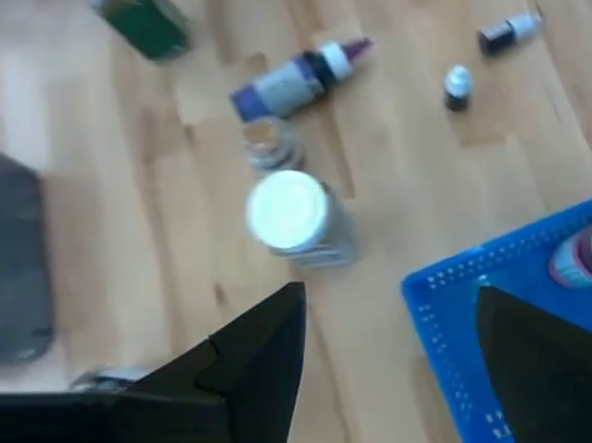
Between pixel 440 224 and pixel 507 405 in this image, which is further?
pixel 440 224

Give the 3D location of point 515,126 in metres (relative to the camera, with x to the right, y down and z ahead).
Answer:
(0.170, -0.073, 0.325)

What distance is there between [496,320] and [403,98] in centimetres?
29.8

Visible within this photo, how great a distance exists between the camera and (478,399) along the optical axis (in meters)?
0.289

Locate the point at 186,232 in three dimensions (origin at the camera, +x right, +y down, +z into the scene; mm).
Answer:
(-90, 9, 386)

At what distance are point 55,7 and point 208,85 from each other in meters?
0.201

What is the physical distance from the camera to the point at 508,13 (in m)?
0.346

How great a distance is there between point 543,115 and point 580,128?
28 millimetres

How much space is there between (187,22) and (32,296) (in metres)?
0.276

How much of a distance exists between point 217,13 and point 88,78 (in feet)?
0.456

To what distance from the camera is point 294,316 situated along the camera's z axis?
9.1cm

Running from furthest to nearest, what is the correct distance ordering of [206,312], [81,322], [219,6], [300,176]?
[219,6] > [81,322] > [206,312] > [300,176]

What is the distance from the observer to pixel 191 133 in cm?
40.5

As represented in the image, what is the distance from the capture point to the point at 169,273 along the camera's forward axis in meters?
0.382

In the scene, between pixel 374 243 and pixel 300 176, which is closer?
pixel 300 176

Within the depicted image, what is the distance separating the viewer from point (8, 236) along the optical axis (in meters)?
0.383

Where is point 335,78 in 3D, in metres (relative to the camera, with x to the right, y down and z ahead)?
(0.033, -0.116, 0.360)

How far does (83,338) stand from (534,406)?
390 mm

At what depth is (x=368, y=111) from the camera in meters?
0.363

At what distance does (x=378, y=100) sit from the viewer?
0.362m

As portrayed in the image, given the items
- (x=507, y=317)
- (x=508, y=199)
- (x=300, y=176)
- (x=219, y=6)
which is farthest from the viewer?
(x=219, y=6)

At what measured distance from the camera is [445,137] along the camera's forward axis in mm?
339

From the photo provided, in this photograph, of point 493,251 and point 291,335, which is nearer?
point 291,335
